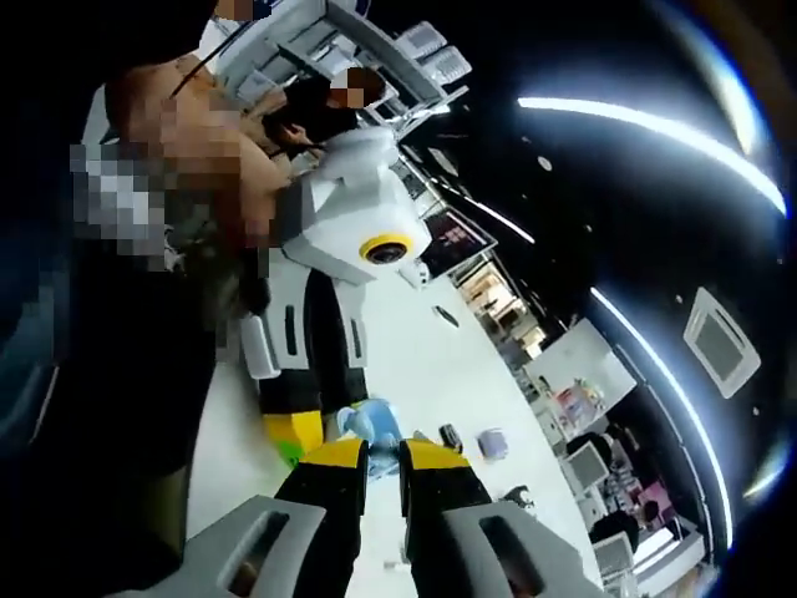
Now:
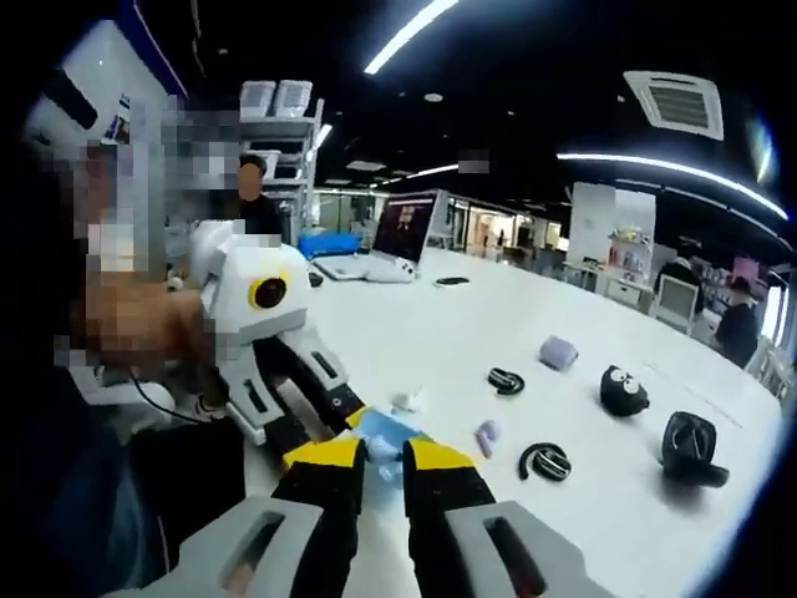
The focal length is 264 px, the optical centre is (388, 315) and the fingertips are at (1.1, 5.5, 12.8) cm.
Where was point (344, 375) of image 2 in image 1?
[364, 359]
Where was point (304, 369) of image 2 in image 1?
[340, 332]
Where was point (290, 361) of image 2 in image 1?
[331, 315]
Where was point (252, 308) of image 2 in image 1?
[359, 251]
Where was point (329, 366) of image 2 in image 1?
[358, 343]
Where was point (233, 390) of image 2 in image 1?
[272, 308]
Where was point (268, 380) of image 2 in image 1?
[306, 321]
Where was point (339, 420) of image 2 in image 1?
[345, 400]
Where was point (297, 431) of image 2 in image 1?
[312, 395]
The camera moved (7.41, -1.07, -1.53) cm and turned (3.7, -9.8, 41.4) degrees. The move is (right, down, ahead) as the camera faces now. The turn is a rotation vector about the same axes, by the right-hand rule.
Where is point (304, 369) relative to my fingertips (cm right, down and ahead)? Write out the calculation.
Same point in image 1: (340, 332)
Lens distortion: small
Without the rotation = (340, 332) rotated by (-3.7, 9.8, -41.4) degrees = (411, 359)
Disparity in x = 411 - 304 = 107 px
Pixels from centre = 411 - 388 = 23 px
Depth = (focal length · move right - pixels from centre · move ahead) / disparity = (264 · 7.41 - 23 · (-1.53)) / 107 = (1956.24 - (-35.19)) / 107 = 1991.43 / 107 = 18.6 cm
Right of the camera ≈ -6.3 cm
Down from the camera ≈ 4.0 cm
From the fingertips = (right, down, depth) - fingertips = (-6.3, 4.0, 18.6) - (1.1, 5.5, 12.8) = (-7.4, -1.5, 5.8) cm
Is that point where the fingertips would close? no
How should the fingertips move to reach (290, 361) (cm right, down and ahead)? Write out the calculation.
Same point in image 1: (331, 315)
Lens distortion: small
Without the rotation = (331, 315) rotated by (-3.7, 9.8, -41.4) degrees = (393, 352)
Disparity in x = 393 - 290 = 103 px
Pixels from centre = 393 - 388 = 5 px
Depth = (focal length · move right - pixels from centre · move ahead) / disparity = (264 · 7.41 - 5 · (-1.53)) / 103 = (1956.24 - (-7.65)) / 103 = 1963.89 / 103 = 19.1 cm
Right of the camera ≈ -7.5 cm
Down from the camera ≈ 3.6 cm
From the fingertips = (right, down, depth) - fingertips = (-7.5, 3.6, 19.1) - (1.1, 5.5, 12.8) = (-8.6, -1.9, 6.3) cm
Is that point where the fingertips would close? no
